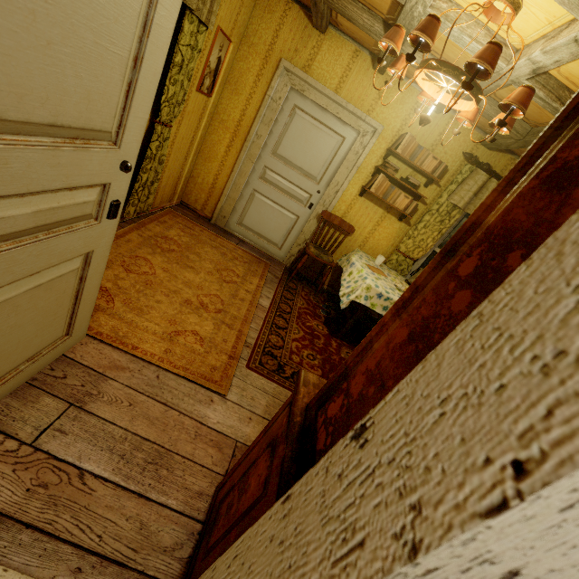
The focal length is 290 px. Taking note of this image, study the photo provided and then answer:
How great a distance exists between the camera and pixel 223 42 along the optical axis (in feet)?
10.6

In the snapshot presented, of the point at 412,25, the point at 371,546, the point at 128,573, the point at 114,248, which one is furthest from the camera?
the point at 114,248

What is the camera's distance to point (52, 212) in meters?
1.08

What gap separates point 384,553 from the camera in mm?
347

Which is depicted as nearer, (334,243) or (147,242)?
(147,242)

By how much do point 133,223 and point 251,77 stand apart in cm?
241

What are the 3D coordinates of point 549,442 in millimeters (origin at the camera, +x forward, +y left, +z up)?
(256, -230, -136)

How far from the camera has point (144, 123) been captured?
1.29m

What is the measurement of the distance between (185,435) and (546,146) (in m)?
2.01

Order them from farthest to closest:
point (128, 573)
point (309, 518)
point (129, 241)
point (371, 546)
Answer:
point (129, 241) → point (128, 573) → point (309, 518) → point (371, 546)

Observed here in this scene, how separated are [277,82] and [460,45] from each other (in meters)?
2.27

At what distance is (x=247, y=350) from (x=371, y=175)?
118 inches

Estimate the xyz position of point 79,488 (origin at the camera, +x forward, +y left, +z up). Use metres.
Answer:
(1.31, 0.95, -0.90)

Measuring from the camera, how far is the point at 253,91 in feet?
12.5

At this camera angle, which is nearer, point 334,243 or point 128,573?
point 128,573

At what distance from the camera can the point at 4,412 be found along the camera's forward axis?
139 cm

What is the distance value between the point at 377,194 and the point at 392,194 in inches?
7.4

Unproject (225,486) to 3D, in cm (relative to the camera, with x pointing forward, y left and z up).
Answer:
(145, 32, -99)

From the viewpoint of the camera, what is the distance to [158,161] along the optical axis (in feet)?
10.2

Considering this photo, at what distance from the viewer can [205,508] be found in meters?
1.50

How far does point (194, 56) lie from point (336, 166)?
2.13 m

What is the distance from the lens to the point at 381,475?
1.37 feet

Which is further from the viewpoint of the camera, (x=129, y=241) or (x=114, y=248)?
(x=129, y=241)
